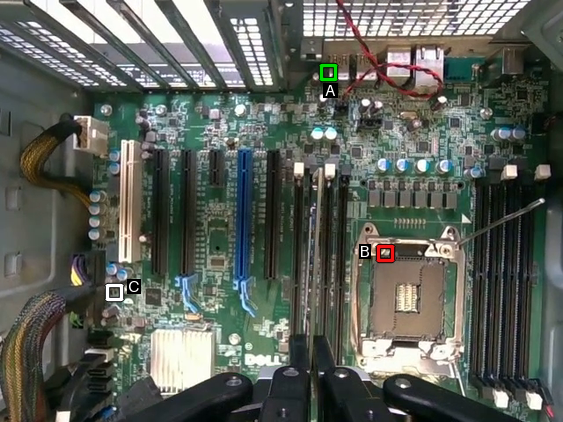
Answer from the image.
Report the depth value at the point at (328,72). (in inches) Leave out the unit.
9.2
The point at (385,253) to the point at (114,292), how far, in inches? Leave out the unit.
7.9
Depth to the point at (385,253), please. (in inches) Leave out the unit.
9.5
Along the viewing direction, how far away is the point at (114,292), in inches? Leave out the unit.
10.1
